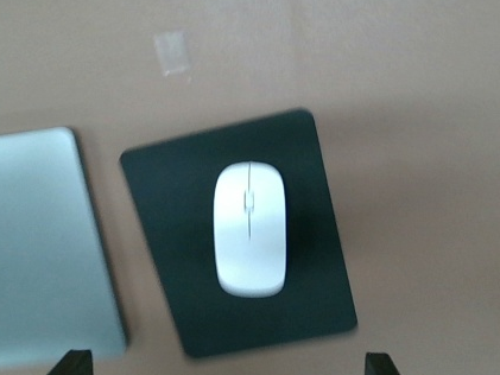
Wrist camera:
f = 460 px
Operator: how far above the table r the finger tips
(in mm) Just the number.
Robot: 224
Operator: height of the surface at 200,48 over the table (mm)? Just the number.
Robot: 0
